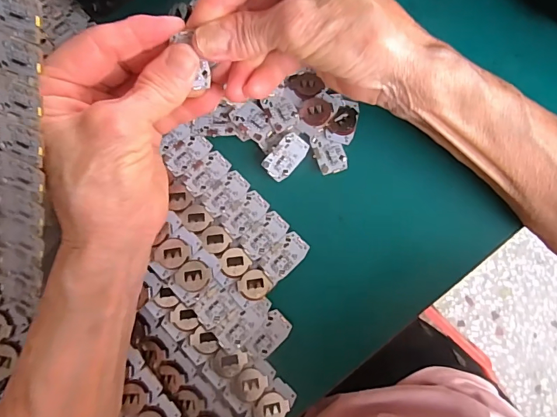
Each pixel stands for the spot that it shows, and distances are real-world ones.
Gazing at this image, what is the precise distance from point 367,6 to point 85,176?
147 millimetres

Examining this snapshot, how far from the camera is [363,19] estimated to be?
170mm

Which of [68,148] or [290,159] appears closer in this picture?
[68,148]

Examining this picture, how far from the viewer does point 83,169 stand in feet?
0.612

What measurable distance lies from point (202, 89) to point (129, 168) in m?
0.059

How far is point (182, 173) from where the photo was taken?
0.863ft

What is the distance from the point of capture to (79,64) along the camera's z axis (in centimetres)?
19.5

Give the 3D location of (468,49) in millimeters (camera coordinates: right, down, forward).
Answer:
(130, -109, 254)

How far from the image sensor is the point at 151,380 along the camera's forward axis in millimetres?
253

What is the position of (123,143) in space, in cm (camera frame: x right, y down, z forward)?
(-7.0, -3.0, 19.0)

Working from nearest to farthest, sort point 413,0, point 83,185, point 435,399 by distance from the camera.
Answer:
point 83,185, point 413,0, point 435,399

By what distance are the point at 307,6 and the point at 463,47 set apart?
140mm

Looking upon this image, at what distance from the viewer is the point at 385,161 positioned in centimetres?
24.6

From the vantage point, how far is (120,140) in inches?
7.44

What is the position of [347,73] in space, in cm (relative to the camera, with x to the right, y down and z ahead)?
(3.4, -6.5, 18.6)

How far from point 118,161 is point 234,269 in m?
0.097

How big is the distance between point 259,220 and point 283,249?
2.4cm

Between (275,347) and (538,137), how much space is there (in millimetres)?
189

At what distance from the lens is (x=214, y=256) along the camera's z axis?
0.826ft

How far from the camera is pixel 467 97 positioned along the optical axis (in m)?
0.184

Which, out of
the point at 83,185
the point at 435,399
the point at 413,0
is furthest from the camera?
the point at 435,399

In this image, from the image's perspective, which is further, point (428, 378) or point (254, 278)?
point (428, 378)

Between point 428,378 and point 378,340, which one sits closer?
point 378,340
